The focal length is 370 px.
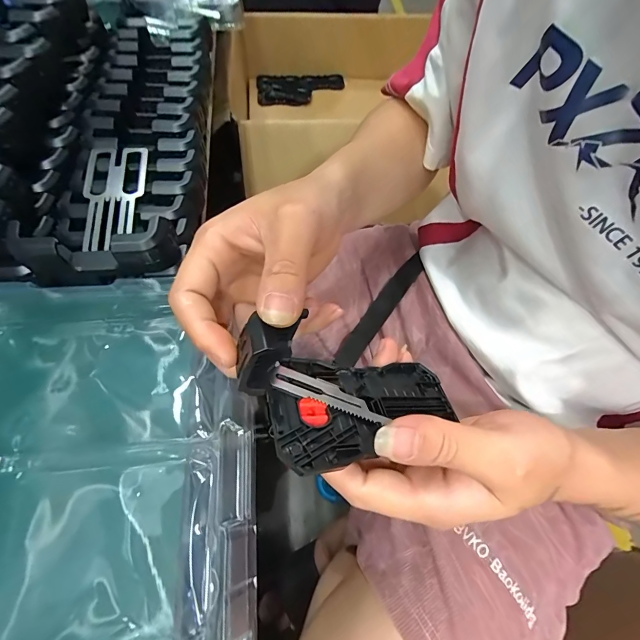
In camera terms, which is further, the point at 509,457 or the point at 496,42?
the point at 496,42

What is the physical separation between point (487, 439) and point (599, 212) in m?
0.182

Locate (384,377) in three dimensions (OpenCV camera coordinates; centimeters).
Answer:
(3.8, 3.4, 21.4)

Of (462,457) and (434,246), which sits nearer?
(462,457)

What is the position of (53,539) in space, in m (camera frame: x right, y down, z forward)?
(-0.169, 0.139, 0.232)

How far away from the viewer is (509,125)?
0.860 ft

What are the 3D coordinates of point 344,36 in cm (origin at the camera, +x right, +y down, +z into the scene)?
(6.2, -72.6, 93.8)

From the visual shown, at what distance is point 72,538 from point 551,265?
394mm

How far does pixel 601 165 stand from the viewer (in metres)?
0.225

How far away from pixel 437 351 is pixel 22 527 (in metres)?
0.362

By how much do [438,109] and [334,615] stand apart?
1.347 ft

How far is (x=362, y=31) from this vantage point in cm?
94.3

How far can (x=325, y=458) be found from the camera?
16.3cm

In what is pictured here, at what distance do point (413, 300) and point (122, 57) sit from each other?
15.14 inches

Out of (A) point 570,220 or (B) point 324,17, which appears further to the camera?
(B) point 324,17

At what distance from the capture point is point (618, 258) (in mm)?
239

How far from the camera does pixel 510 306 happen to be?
1.087 ft

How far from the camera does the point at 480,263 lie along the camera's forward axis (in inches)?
14.76

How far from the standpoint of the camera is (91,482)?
0.814 ft

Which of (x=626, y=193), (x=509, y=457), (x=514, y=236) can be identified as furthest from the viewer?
(x=514, y=236)

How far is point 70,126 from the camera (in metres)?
0.306

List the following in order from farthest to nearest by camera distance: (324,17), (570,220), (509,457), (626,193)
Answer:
(324,17) → (570,220) → (626,193) → (509,457)

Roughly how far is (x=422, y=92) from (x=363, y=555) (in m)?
0.396
